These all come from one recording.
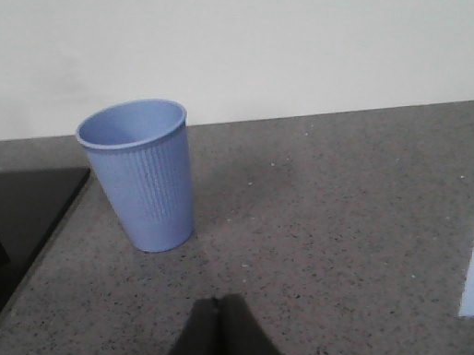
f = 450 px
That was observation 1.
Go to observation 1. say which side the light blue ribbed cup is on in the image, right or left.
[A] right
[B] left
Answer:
B
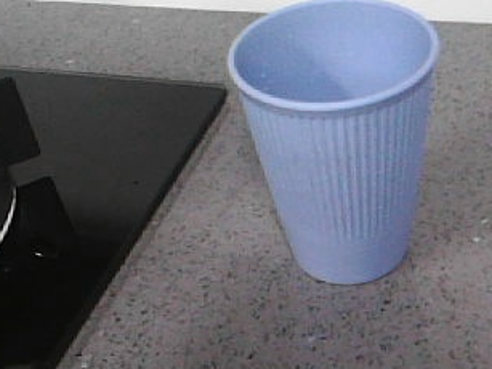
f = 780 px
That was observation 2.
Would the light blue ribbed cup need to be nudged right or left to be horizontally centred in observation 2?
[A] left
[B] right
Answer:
A
